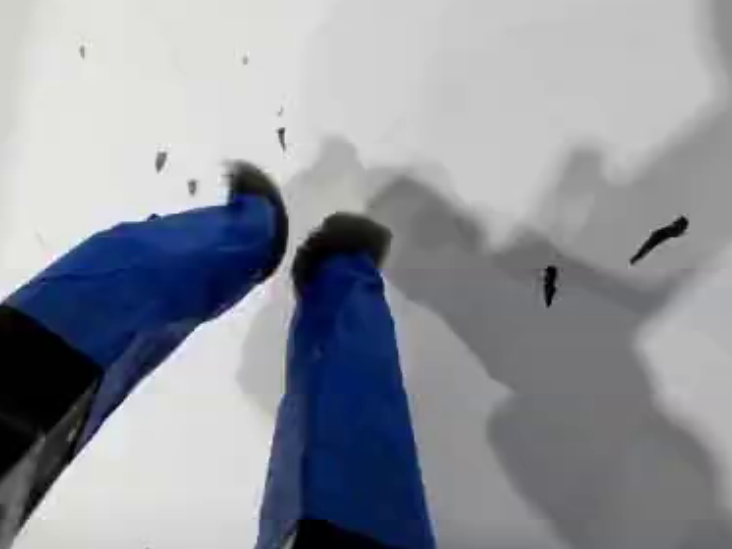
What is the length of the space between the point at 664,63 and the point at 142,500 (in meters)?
0.154

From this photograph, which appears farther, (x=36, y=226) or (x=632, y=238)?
(x=36, y=226)

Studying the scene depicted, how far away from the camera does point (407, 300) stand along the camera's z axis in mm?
184

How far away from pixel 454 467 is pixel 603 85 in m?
0.076

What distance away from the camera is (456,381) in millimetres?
183

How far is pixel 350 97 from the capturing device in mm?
180

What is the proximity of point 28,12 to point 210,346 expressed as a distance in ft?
0.276

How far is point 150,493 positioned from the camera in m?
0.229

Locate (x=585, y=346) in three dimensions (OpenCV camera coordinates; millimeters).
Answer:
(38, 13, 169)

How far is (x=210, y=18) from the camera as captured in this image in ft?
0.625

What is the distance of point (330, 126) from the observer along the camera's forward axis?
18.4cm

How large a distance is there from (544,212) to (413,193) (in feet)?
0.081

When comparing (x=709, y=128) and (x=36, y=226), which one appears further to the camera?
(x=36, y=226)

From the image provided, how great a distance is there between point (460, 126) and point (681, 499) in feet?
0.245

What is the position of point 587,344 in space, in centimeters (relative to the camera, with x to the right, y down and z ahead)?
(3.8, 1.2, 16.9)

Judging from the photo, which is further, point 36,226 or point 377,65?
point 36,226

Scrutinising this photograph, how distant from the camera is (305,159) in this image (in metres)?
0.188

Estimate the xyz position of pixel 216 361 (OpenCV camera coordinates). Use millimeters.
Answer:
(-33, 19, 209)

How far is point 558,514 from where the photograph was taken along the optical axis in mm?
179

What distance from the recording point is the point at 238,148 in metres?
0.195

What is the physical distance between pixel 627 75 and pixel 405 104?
3.9 cm
